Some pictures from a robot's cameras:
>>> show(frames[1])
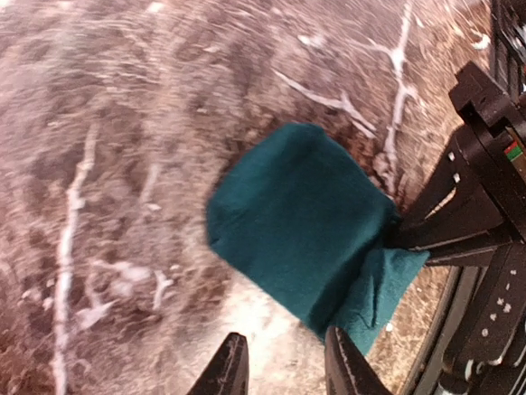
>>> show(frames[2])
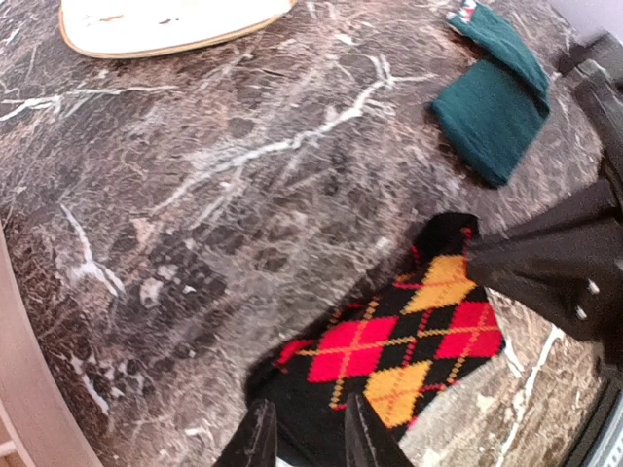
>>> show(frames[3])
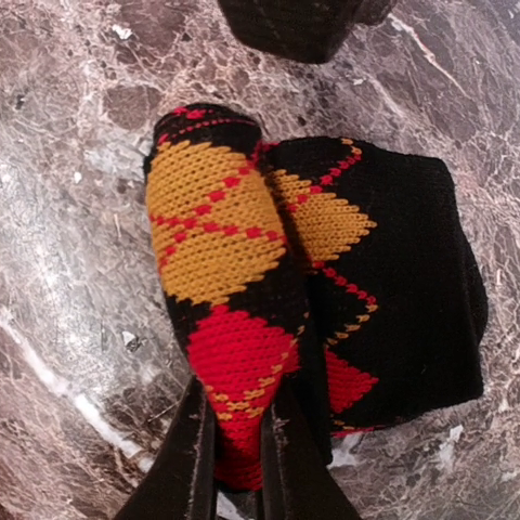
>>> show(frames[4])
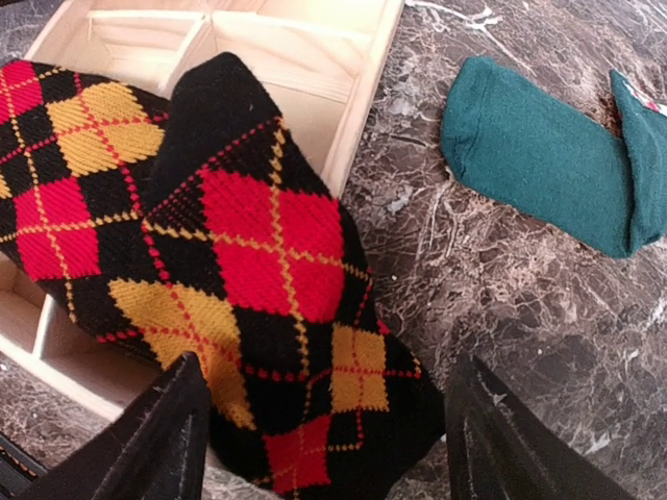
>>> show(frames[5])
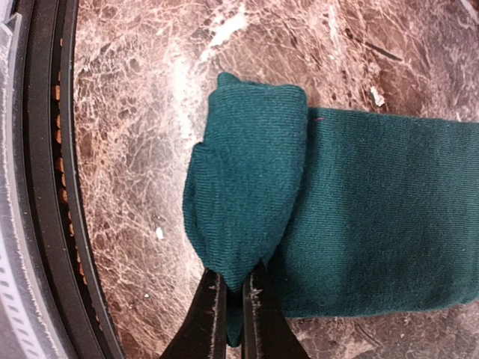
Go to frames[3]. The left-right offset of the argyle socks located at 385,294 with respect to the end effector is four centimetres right.
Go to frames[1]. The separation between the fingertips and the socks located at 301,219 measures seven centimetres.
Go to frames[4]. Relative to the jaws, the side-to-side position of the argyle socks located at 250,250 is two centimetres left.
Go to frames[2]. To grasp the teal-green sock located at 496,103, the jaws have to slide right.
